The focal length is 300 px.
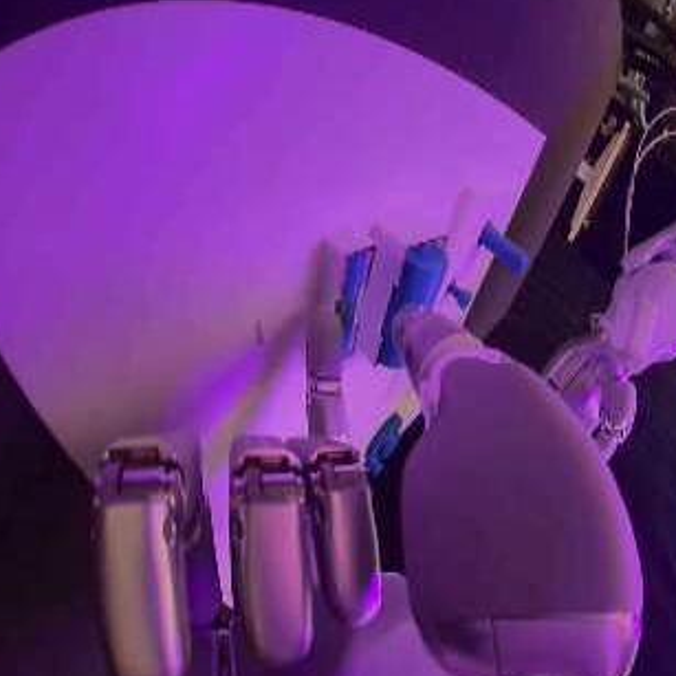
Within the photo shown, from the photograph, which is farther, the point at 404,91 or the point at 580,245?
the point at 580,245

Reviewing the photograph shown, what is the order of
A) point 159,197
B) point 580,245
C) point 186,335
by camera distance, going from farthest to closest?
1. point 580,245
2. point 186,335
3. point 159,197

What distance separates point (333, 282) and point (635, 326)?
0.35 metres

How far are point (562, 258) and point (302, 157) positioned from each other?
1704 millimetres

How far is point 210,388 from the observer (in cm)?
12.2

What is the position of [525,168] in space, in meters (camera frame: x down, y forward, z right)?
(-0.149, 0.251, 0.184)

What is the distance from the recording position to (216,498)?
6.22 inches

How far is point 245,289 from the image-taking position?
0.11 m

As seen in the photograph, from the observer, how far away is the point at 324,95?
0.304 feet

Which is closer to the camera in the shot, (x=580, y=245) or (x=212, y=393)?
(x=212, y=393)

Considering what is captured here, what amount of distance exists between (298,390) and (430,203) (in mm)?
121

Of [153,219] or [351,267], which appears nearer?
[153,219]

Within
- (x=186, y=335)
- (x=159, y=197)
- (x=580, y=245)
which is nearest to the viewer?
(x=159, y=197)

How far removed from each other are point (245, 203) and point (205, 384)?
6.1 centimetres

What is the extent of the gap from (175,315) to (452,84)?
151mm

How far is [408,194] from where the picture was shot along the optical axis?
15.2 centimetres

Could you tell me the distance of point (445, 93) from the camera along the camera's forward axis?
0.420 feet

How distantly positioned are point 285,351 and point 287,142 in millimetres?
79

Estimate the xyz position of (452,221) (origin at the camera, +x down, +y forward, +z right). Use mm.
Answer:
(-71, 202, 81)

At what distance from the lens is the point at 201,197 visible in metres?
0.08

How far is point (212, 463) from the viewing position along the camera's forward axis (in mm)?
143

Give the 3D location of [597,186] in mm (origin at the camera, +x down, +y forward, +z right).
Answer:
(-649, 1000, 1178)

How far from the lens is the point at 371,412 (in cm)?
28.9
